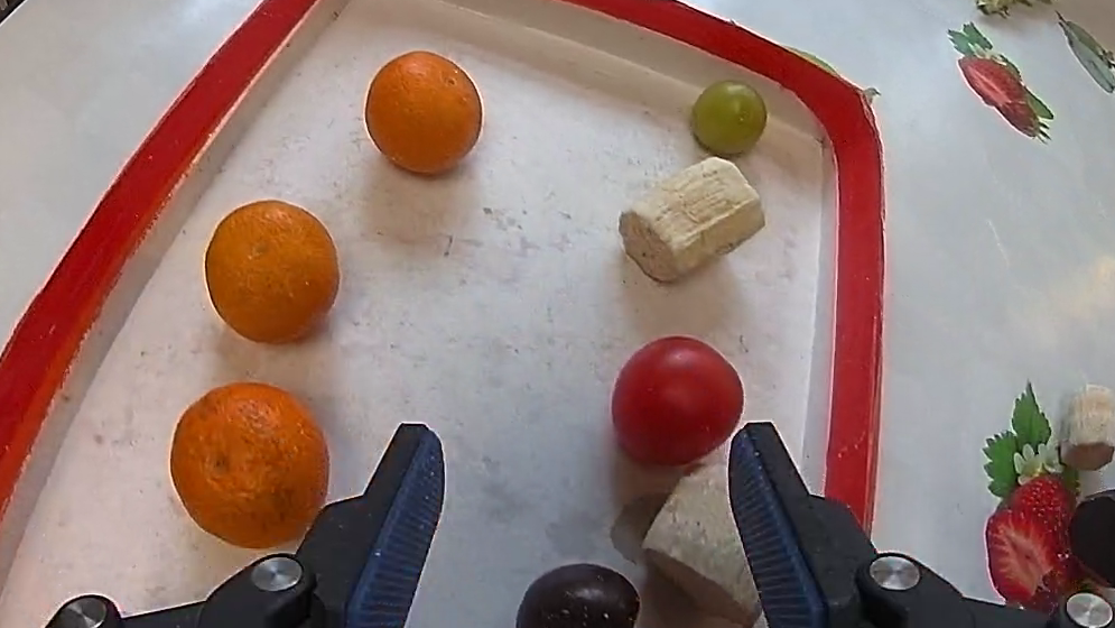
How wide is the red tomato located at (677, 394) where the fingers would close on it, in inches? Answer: 1.3 inches.
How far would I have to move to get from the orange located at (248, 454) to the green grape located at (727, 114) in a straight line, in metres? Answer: 0.176 metres.
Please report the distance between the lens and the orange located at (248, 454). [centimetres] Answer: 12.4 centimetres.
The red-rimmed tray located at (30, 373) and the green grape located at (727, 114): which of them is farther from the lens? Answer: The green grape.
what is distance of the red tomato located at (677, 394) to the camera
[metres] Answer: 0.160 metres.
